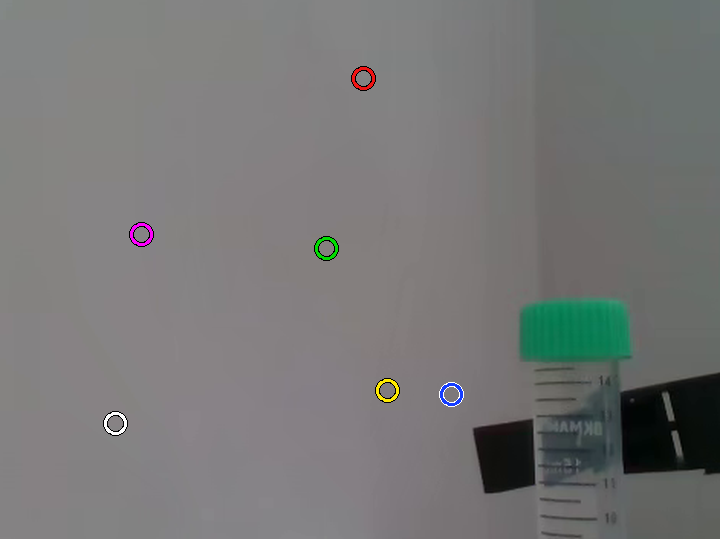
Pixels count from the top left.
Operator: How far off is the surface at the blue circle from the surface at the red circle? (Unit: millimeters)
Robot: They're about 290 mm apart.
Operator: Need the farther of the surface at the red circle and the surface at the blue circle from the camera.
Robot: I think the surface at the blue circle.
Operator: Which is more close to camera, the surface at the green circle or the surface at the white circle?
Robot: Pretty sure it's the surface at the white circle.
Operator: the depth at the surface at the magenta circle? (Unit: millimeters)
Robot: It's about 492 mm away.
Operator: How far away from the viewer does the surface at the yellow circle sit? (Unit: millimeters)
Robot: Roughly 720 mm.
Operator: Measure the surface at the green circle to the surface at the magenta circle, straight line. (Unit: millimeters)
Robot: 187 mm or so.
